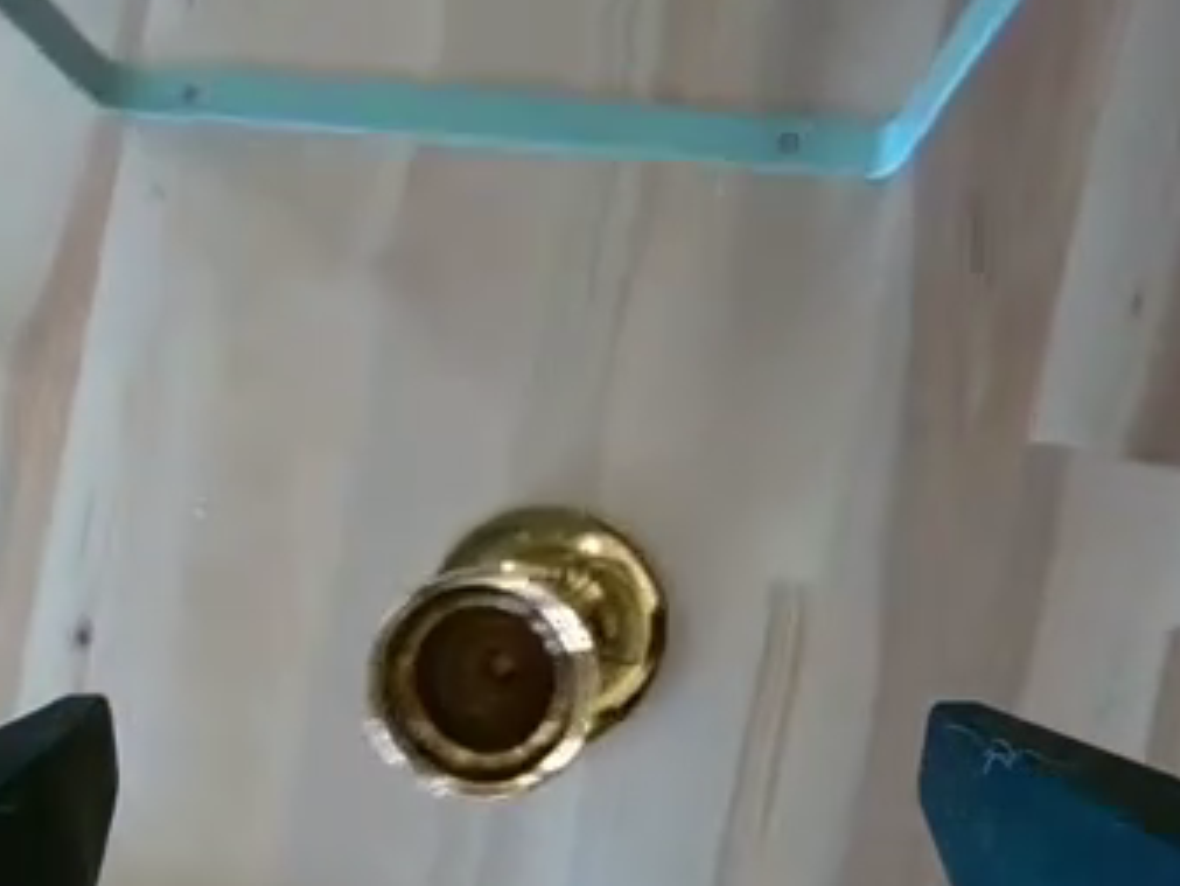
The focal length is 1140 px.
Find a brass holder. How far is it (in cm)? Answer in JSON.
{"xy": [523, 642], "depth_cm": 16.9}
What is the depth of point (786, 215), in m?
0.313
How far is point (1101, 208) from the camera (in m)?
0.299
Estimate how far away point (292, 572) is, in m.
0.338
